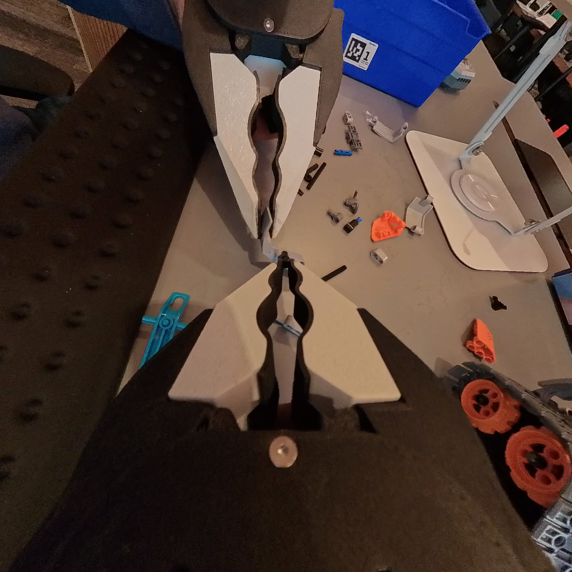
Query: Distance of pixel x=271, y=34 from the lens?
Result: approximately 132 mm
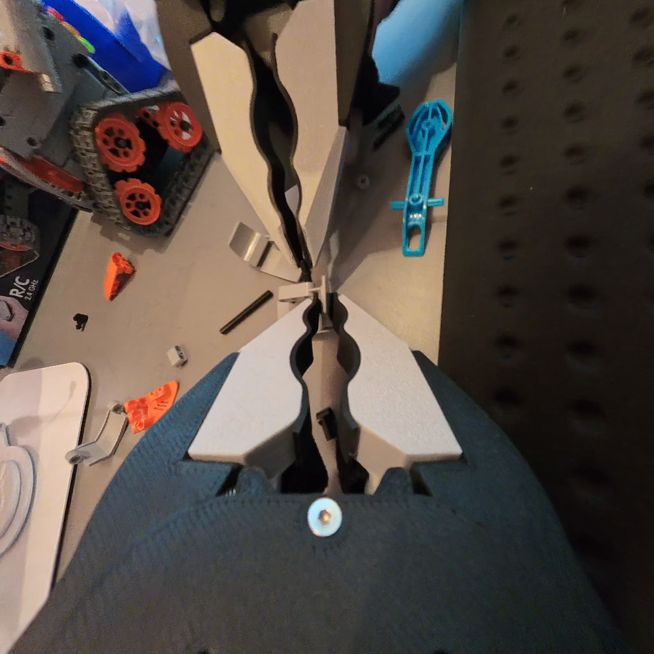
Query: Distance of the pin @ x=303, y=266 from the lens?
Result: approximately 152 mm
